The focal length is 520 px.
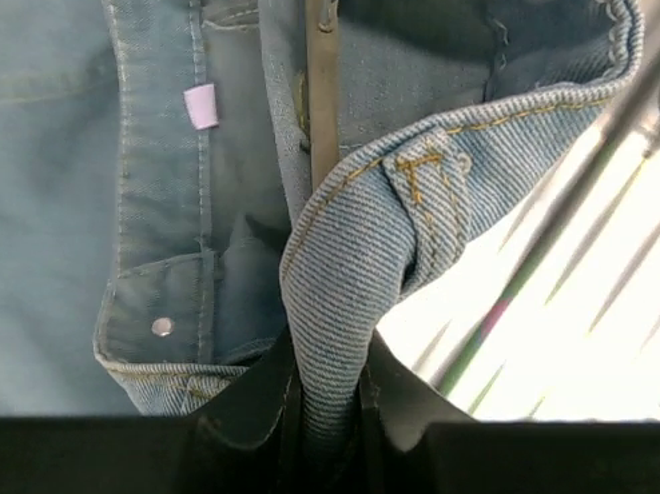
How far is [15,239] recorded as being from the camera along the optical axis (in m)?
0.278

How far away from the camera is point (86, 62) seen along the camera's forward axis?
0.265 meters

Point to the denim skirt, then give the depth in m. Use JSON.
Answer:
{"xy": [357, 258], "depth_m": 0.094}

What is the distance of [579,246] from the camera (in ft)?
0.966

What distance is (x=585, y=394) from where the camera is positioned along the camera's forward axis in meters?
0.291

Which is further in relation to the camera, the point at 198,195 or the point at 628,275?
the point at 628,275

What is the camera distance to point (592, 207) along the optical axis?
11.61 inches

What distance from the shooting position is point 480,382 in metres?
0.293

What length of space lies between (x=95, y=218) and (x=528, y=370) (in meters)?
0.254

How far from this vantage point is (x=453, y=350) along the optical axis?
0.966 ft

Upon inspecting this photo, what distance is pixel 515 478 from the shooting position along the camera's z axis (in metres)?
0.040

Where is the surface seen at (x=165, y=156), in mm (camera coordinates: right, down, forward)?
(-75, -41, 242)

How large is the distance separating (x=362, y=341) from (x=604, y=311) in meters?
0.248

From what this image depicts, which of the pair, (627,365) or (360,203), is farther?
(627,365)

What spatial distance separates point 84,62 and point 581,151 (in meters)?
0.273

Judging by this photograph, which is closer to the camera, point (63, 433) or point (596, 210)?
point (63, 433)

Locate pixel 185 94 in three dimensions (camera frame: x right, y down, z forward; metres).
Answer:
(-0.067, -0.070, 0.244)

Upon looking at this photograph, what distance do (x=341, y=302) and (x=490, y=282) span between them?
21.9cm
